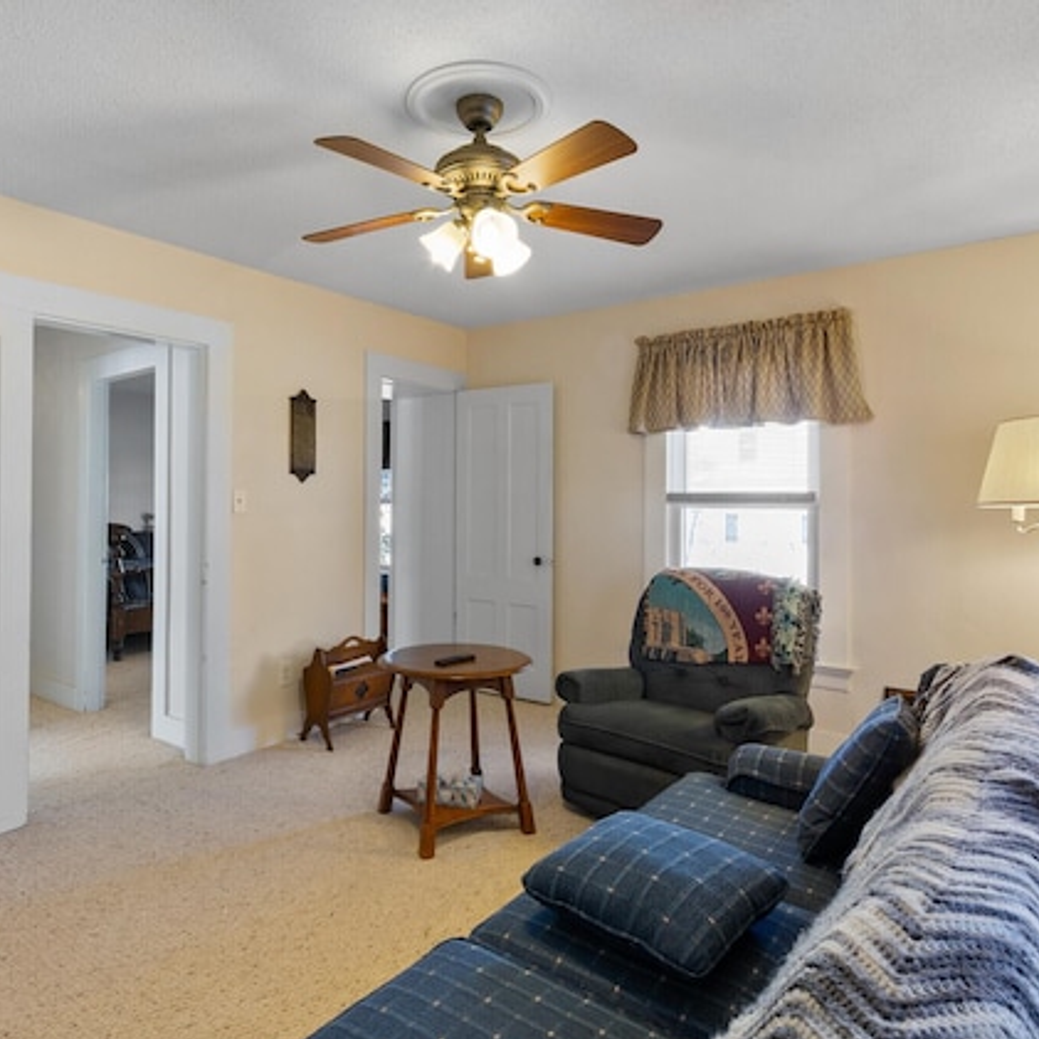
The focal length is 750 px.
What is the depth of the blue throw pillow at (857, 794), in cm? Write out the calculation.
Edges: (909, 704), (802, 858)
True size: about 42.9 cm
Apparent size = sqrt((909 - 802)^2 + (858 - 704)^2) = 188 px
Distance = focal length * true size / apparent size = 750 * 42.9 / 188 = 171.1 cm
